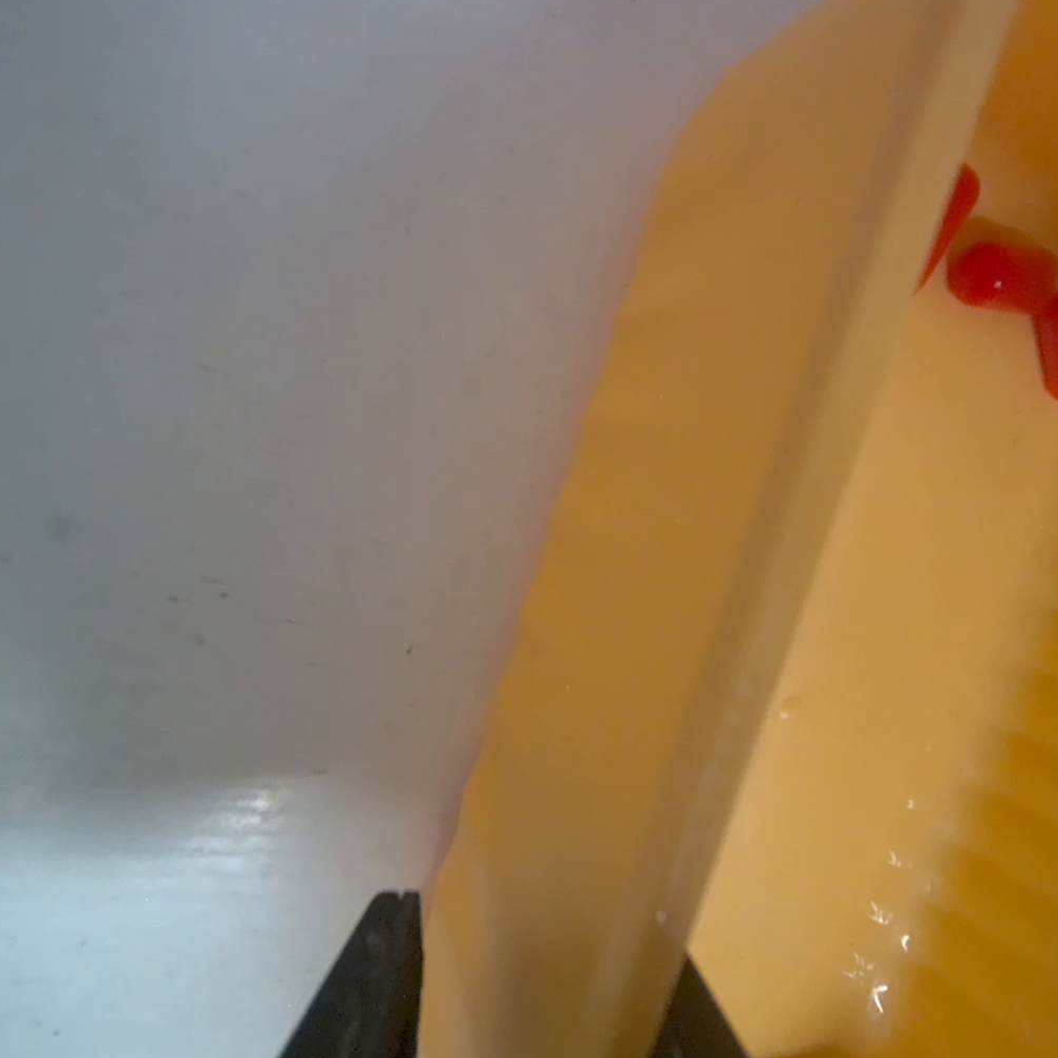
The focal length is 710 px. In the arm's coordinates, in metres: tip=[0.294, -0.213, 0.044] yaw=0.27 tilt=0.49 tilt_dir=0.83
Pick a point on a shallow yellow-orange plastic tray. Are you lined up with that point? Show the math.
Shallow yellow-orange plastic tray: at (939, 732)
Going straight down, the gripper lands at: (441, 789)
Gap right in the picture: about 0.115 m
Gap up in the picture: about -0.009 m (as if seen from straight overhead; perspective puts the point's pixel above the landing spot)
Picture right, in the arm's axes = (cos(yaw), sin(yaw)) = (cos(0.27), sin(0.27)) = (0.964, 0.267)
Picture up, in the arm's axes = (-sin(yaw), cos(yaw)) = (-0.267, 0.964)
Move = gap right * picture right + gap up * picture up = 0.115 * (0.964, 0.267) + (-0.009) * (-0.267, 0.964) = (0.113, 0.022) m
New position = tip + move = (0.294, -0.213) + (0.113, 0.022) = (0.407, -0.191) m
Distance to move = sqrt(0.113^2 + 0.022^2) = 0.115 m
Lined up (within 0.02 m)? 0.115 >= 0.02, so no
